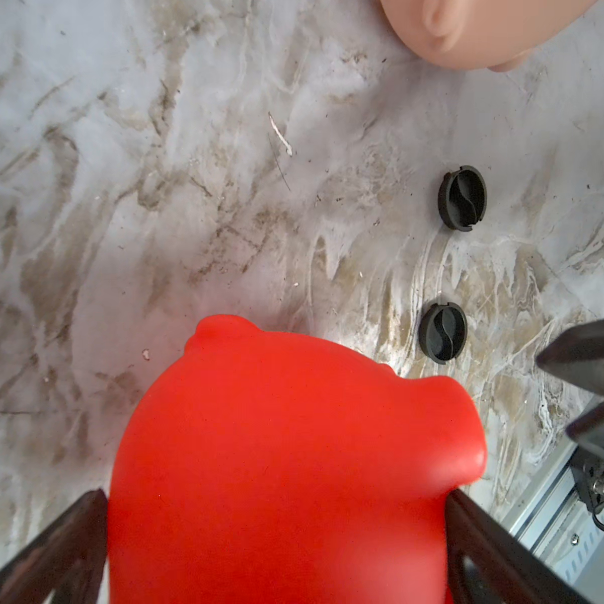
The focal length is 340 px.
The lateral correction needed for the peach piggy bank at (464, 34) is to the right.
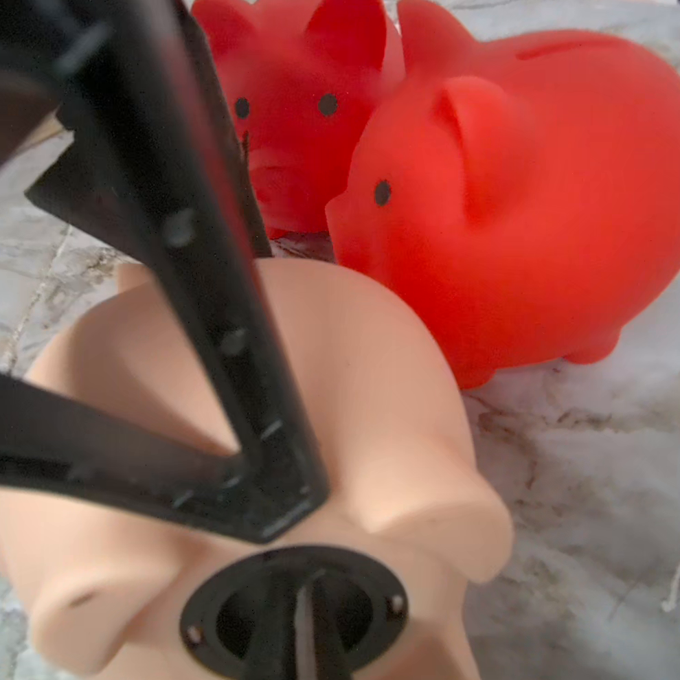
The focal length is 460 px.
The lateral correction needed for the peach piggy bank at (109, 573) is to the left.
